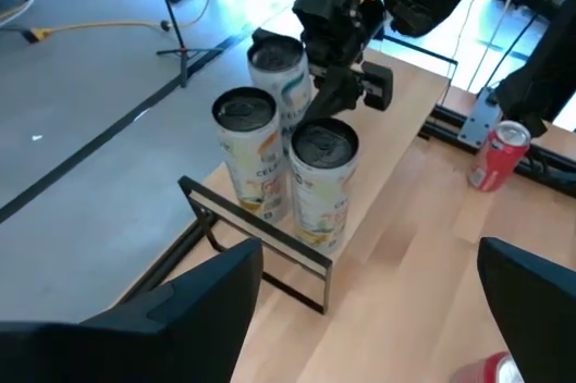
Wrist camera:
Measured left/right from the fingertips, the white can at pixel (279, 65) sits 0.063 m left.
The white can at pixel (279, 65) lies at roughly 0.330 m from the camera.
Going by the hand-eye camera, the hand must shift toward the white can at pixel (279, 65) up.
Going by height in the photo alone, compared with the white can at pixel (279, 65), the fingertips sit lower.
